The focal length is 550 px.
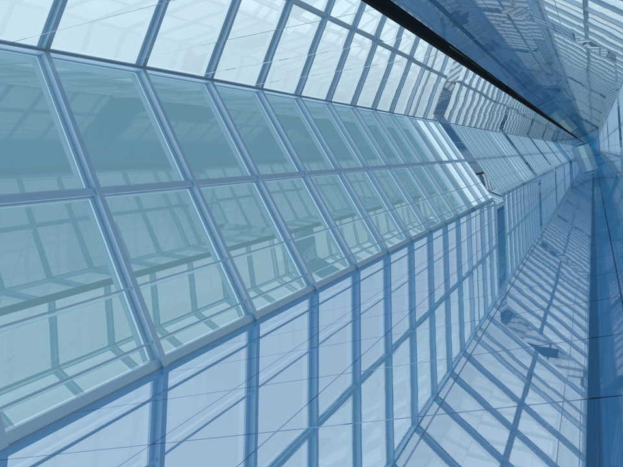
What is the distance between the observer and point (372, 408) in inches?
148

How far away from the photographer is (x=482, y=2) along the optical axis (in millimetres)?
8175

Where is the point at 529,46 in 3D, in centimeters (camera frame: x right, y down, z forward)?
(526, -432, 1257)

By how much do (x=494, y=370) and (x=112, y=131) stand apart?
169 ft

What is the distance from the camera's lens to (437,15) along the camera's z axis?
25.9ft

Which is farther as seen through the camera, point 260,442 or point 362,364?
point 362,364

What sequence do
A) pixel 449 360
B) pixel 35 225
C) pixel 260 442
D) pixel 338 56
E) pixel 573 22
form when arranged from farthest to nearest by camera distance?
pixel 35 225 → pixel 573 22 → pixel 338 56 → pixel 449 360 → pixel 260 442

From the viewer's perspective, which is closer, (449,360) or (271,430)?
(271,430)

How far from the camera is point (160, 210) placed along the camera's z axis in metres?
48.1

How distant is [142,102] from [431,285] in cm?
4627

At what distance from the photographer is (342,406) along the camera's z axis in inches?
156

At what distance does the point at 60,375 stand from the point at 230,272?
50452 millimetres

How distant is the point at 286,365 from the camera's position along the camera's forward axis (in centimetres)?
548

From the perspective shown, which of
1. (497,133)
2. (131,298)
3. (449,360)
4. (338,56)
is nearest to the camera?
(449,360)

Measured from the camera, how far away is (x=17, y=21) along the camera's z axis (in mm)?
6215

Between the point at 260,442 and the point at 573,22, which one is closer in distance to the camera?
the point at 260,442

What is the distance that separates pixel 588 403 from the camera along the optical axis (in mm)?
2967

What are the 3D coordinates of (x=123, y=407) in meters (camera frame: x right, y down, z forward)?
(-1.69, 1.48, 5.68)

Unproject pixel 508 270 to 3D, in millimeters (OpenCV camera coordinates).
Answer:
(2367, 414, 7105)

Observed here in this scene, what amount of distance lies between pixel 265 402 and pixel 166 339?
46.5 m

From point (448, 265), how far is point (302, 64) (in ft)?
14.7

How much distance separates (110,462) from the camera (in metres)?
4.19

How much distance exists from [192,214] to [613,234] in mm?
40611
